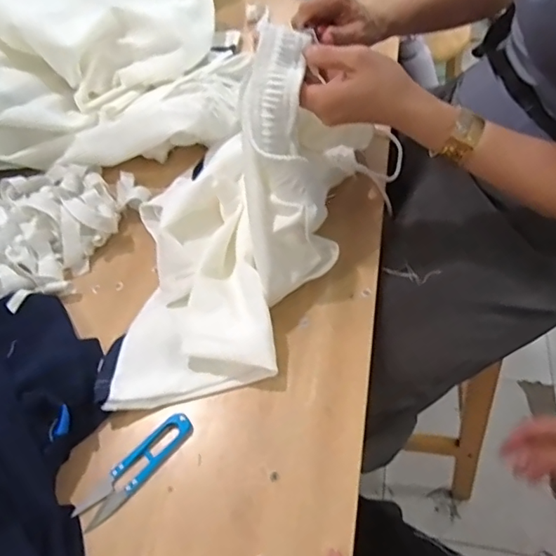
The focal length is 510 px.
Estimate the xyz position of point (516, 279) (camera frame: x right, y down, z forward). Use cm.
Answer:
(24.7, 0.1, 52.4)

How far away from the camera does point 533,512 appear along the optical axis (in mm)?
1104

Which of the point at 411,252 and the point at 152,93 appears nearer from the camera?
the point at 411,252

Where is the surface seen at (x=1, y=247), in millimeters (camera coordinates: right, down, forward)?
(-321, -36, 589)

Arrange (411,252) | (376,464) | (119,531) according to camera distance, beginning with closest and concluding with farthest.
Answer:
(119,531) → (411,252) → (376,464)

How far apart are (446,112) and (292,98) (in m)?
0.136

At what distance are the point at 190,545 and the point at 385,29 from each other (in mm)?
544

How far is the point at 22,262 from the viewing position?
0.583 meters

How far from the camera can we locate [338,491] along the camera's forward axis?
428 mm

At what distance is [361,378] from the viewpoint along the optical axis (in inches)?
18.98

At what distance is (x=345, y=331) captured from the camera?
51.4 cm

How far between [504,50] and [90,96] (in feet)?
1.709

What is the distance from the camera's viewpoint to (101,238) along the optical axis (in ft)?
1.915

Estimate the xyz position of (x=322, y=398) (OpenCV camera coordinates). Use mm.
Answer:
(42, 113, 476)

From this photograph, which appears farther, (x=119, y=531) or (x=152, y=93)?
(x=152, y=93)

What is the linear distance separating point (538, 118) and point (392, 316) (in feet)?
0.826

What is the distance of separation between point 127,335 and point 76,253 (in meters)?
0.134

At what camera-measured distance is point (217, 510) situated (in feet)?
1.403

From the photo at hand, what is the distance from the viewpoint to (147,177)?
2.206 ft

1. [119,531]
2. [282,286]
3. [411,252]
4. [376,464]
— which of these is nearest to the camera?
[119,531]

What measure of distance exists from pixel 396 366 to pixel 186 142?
37.0 centimetres

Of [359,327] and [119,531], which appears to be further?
[359,327]

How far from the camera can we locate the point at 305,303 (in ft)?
1.761
